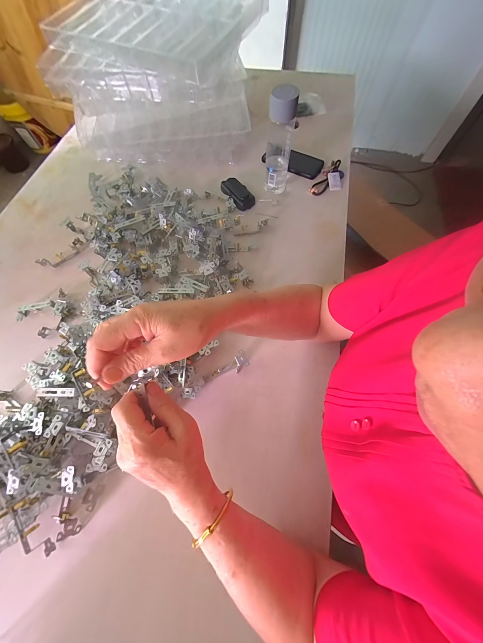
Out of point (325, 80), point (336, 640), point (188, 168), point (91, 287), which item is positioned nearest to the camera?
point (336, 640)

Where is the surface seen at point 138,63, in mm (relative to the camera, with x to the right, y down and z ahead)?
(-222, -559, 499)

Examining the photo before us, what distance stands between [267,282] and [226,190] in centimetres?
29.8

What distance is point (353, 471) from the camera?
250 mm

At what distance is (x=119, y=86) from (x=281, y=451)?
0.850 m

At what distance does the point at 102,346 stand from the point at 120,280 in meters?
0.332

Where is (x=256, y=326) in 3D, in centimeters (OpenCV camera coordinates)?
(2.2, 0.7, 32.0)

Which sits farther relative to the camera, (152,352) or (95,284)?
(95,284)

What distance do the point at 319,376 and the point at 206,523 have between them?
28.1 cm

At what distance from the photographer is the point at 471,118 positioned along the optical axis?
1.487 m

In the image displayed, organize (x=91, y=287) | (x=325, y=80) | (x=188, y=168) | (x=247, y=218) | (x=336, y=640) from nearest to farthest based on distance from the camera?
(x=336, y=640)
(x=91, y=287)
(x=247, y=218)
(x=188, y=168)
(x=325, y=80)

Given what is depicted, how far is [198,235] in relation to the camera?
1.812 feet

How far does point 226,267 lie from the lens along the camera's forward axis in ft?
1.720

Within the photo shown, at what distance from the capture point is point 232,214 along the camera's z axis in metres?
0.599

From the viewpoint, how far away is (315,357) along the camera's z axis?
0.437m

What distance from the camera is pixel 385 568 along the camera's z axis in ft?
0.663

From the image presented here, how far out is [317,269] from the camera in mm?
526

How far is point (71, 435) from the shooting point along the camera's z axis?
0.380m

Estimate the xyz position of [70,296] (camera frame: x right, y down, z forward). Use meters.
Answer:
(-0.379, -0.056, 0.511)

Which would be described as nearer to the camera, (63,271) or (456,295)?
(456,295)

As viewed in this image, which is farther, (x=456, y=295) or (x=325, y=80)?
(x=325, y=80)

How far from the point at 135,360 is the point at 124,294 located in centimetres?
31.6

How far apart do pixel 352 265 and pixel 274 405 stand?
2.497 ft
